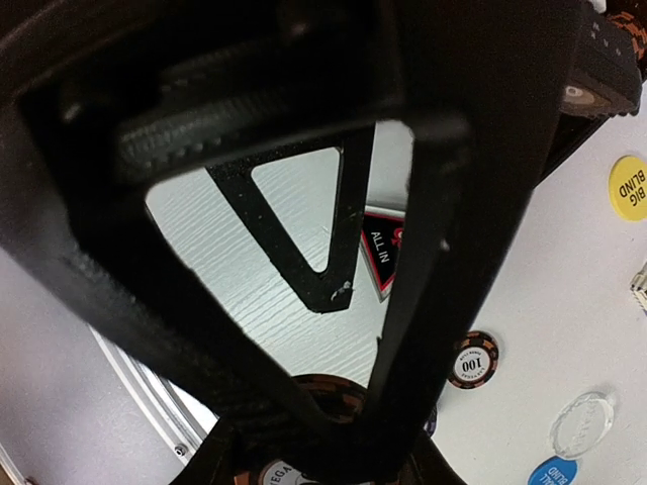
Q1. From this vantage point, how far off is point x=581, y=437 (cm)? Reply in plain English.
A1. Roughly 20.4 centimeters from the viewpoint.

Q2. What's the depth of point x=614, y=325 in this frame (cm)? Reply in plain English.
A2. I'd estimate 20.0 centimeters.

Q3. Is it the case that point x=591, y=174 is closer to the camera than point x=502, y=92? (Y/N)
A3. N

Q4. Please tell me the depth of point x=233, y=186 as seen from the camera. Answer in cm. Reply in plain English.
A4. It's 12.0 centimeters away.

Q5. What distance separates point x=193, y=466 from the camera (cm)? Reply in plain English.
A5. Looks like 6.1 centimeters.

